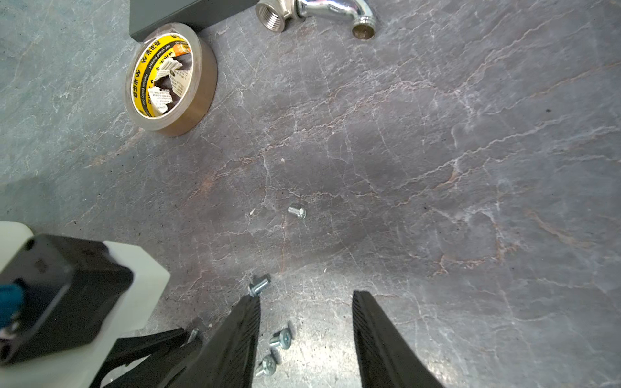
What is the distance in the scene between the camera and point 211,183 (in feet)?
0.656

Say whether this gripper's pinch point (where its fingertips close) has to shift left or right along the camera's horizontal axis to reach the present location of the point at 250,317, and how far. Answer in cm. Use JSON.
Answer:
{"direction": "left", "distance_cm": 2.3}

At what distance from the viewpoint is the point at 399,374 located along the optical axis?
6.1cm

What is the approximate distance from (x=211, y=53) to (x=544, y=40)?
253 millimetres

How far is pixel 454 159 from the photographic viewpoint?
0.140m

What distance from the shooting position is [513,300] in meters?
0.122

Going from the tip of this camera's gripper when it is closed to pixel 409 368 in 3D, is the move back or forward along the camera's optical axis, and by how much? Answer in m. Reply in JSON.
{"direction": "back", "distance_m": 0.035}

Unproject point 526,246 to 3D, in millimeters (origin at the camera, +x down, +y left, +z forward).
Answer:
(32, -126, 124)

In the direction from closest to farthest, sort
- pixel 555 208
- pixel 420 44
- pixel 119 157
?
pixel 555 208 < pixel 420 44 < pixel 119 157

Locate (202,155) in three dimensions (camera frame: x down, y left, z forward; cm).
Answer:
(-2.8, 9.9, 20.8)

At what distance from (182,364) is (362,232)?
15.8 cm

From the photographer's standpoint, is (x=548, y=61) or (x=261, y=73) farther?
(x=261, y=73)

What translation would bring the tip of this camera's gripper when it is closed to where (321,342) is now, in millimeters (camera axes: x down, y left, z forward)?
(51, -10, 58)

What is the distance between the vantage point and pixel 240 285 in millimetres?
178

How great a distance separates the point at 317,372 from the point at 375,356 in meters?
0.103

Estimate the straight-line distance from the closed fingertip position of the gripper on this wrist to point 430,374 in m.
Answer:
0.049

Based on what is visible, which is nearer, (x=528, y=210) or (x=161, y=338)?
(x=528, y=210)

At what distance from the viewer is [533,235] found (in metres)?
0.123

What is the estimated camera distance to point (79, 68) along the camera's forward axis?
0.296 m

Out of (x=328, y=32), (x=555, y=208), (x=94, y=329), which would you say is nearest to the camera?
(x=94, y=329)

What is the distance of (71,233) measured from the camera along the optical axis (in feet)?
0.844

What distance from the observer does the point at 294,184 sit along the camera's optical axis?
173mm

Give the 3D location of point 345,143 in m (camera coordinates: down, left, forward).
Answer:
(-0.031, -0.030, 0.164)

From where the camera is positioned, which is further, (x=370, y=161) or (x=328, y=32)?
(x=328, y=32)

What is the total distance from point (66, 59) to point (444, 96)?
0.479 meters

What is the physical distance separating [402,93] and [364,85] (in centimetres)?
2.8

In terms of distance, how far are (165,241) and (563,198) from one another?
296mm
